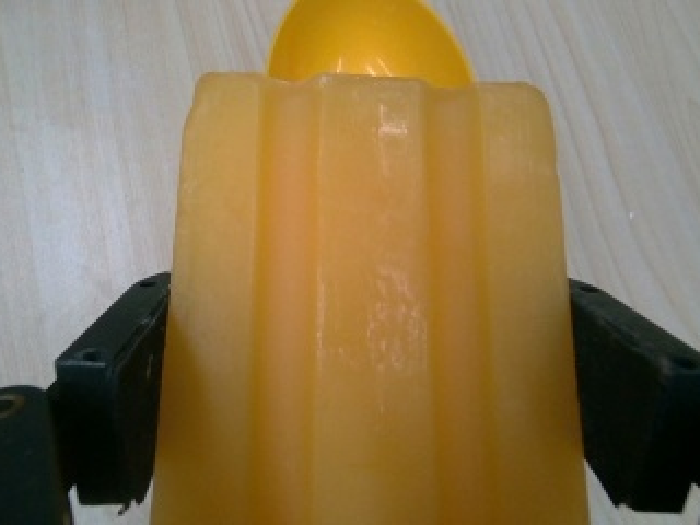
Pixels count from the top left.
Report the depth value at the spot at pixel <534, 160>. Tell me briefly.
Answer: 3.3 in or so.
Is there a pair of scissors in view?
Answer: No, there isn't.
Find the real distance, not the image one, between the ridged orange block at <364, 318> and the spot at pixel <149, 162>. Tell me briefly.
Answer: 6.7 in
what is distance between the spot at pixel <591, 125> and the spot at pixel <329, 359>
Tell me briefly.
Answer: Around 8.6 in, point to point.
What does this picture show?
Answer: A black gripper holds a translucent yellow-orange block with ridges over a pale wood-grain surface, with a rounded yellow object partly visible behind it.
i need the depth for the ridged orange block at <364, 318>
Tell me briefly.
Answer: 3.0 in from the camera.
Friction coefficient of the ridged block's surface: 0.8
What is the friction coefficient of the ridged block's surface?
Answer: The friction coefficient of the ridged block's surface is 0.8.
